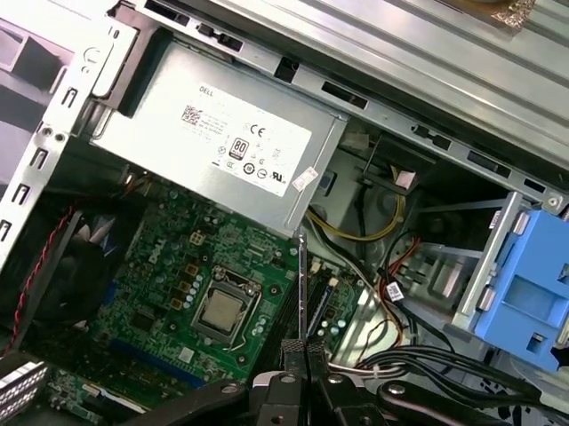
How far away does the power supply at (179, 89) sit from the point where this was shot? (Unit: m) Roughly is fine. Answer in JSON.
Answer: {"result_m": 0.21}
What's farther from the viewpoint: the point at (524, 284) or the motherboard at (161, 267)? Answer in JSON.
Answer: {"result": "motherboard"}
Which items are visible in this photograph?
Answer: The photograph shows a green motherboard with a processor, a silver Dell power supply, a fan, several cables, a blue plastic part, a metal computer case and part of a dark gripper.
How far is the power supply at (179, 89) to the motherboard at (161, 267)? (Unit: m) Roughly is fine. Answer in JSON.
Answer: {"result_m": 0.20}
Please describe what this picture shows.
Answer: The picture shows the inside of an open desktop computer viewed from above, with a dark gripper extending into the view from the bottom edge.
